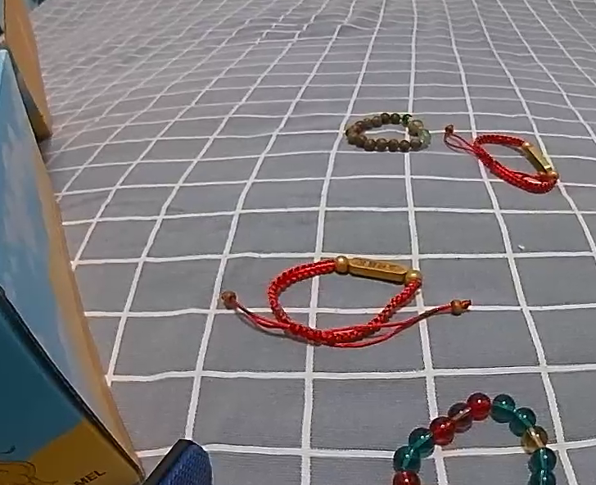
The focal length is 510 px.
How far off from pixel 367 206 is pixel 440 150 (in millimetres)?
89

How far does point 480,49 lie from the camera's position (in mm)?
554

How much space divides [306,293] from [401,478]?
10.7 centimetres

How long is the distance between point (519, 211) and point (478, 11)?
22.39 inches

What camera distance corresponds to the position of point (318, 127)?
0.387 m

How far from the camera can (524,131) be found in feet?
1.170

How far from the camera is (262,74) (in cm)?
51.3

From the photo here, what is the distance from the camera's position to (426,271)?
245 mm

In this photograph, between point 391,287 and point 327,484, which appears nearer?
point 327,484

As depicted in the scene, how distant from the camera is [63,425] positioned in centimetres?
14.4

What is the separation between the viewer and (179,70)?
560 millimetres

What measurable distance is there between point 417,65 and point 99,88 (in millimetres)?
370

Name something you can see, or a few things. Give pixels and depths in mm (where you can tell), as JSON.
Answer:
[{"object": "checked bedsheet", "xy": [335, 16], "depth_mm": 689}, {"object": "multicolor bead bracelet", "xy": [476, 477]}]

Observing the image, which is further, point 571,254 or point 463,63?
point 463,63

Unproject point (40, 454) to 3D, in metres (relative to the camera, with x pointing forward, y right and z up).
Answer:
(0.144, -0.091, -0.066)

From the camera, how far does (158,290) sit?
0.852 ft

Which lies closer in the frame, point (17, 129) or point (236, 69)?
point (17, 129)

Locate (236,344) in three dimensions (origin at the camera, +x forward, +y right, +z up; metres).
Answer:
(0.225, -0.029, -0.045)
